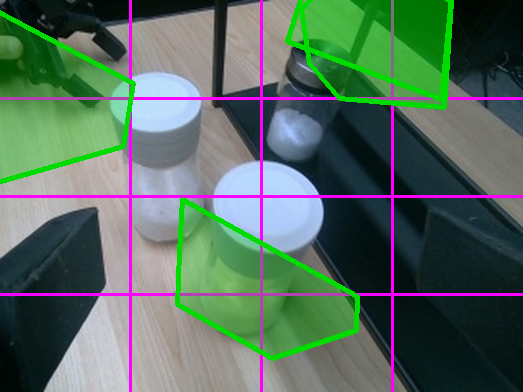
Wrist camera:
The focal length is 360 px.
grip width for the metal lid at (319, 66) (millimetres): 49
